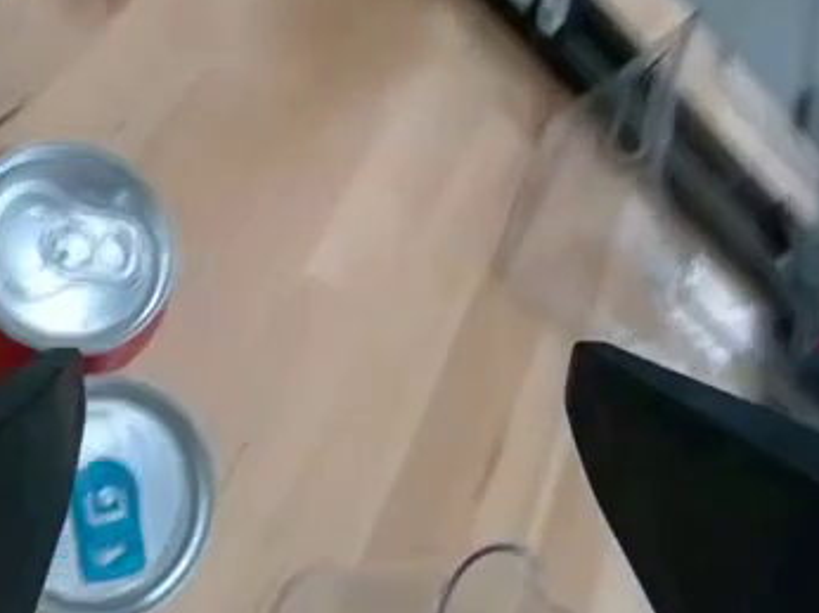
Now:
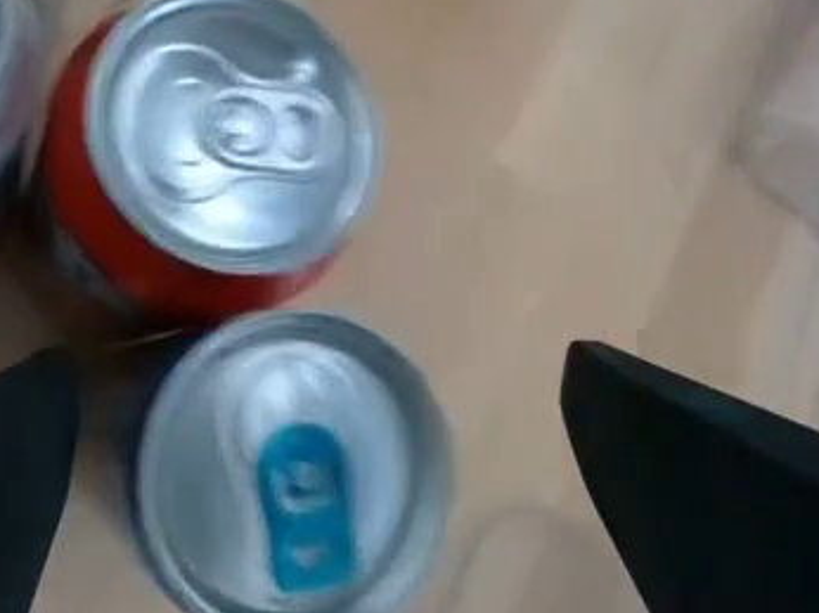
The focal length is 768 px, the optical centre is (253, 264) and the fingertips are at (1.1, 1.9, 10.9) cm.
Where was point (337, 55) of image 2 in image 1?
[149, 197]
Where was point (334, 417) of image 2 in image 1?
[131, 455]
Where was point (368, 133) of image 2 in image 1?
[169, 252]
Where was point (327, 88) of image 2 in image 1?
[142, 219]
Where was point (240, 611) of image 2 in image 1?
[54, 597]
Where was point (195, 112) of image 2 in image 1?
[39, 235]
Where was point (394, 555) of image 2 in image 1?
[175, 559]
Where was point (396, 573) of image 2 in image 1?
[174, 571]
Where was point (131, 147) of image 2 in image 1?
out of view
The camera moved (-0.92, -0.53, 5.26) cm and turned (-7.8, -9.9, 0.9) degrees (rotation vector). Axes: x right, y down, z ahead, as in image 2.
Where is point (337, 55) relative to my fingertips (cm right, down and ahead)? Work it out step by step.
Match in image 1: (149, 197)
Lens distortion: small
Without the rotation = (149, 197) rotated by (7.8, 9.9, -0.9) degrees = (280, 91)
Shift in x = 280 - 337 = -57 px
Pixels from centre = 280 - 253 = 27 px
Depth = (focal length · move right - pixels from centre · move ahead) / shift = (768 · (-0.92) - 27 · 5.26) / (-57) = (-706.56 - 142.02) / (-57) = -848.58 / (-57) = 14.9 cm
Right of the camera = (x - centre x) · depth / focal length = (337 - 253) · 14.9 / 768 = 1.6 cm
Down from the camera = (y - centre y) · depth / focal length = (55 - 264) · 14.9 / 768 = -4.1 cm
From the fingertips = (right, down, depth) - fingertips = (1.6, -4.1, 14.9) - (1.1, 1.9, 10.9) = (0.5, -6.0, 4.0) cm
Between the fingers? no
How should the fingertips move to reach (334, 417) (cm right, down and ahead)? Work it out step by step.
Match in image 1: (131, 455)
Lens distortion: small
Without the rotation = (131, 455) rotated by (7.8, 9.9, -0.9) degrees = (268, 346)
Shift in y = 346 - 417 = -71 px
Pixels from centre = 346 - 264 = 82 px
Depth = (focal length · move down - pixels from centre · move ahead) / shift = (768 · (-0.53) - 82 · 5.26) / (-71) = (-407.04 - 431.32) / (-71) = -838.36 / (-71) = 11.8 cm
Right of the camera = (x - centre x) · depth / focal length = (334 - 253) · 11.8 / 768 = 1.2 cm
Down from the camera = (y - centre y) · depth / focal length = (417 - 264) · 11.8 / 768 = 2.4 cm
From the fingertips = (right, down, depth) - fingertips = (1.2, 2.4, 11.8) - (1.1, 1.9, 10.9) = (0.1, 0.5, 0.9) cm
Between the fingers? maybe
